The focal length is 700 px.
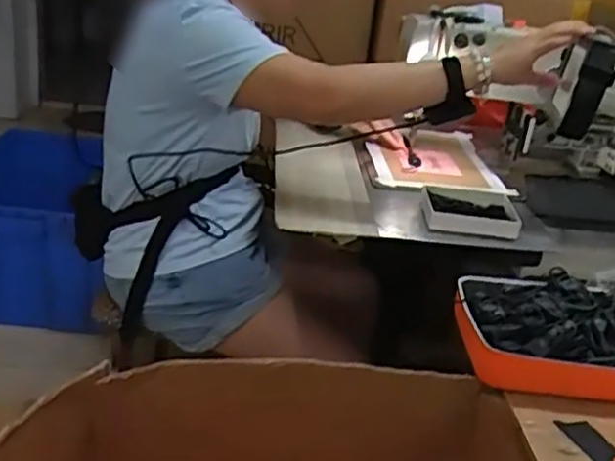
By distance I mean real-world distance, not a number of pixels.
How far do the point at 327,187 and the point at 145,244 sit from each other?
0.314m

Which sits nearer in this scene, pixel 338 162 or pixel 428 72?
pixel 428 72

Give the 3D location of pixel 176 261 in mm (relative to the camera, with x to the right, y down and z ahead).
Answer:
(-212, 50, 1137)

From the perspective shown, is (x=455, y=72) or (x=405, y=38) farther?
(x=405, y=38)

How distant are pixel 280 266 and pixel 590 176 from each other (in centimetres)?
60.4

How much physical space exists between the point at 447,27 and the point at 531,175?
322mm

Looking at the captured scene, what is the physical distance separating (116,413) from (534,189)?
853mm

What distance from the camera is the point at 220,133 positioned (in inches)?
43.66

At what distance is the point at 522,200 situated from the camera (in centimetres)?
116.4

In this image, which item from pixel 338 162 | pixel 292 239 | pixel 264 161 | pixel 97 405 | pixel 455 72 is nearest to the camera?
pixel 97 405

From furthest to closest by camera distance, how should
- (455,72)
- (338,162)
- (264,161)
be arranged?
(264,161), (338,162), (455,72)

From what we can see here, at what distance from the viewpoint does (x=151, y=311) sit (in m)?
1.145

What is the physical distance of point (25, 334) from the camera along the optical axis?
6.039 feet

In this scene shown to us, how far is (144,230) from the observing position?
3.779 ft

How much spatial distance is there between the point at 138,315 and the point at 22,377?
0.766 metres

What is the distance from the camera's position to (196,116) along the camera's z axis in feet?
3.530

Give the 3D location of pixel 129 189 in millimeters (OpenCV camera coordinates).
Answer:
(-278, -64, 1103)

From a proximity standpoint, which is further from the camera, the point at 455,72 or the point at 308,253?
the point at 308,253

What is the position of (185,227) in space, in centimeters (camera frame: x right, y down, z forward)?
(-19.8, -0.6, 114.2)

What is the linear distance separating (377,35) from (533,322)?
179.4cm

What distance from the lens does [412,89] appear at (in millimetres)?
967

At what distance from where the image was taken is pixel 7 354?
1.795 metres

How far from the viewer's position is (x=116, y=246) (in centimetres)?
114.5
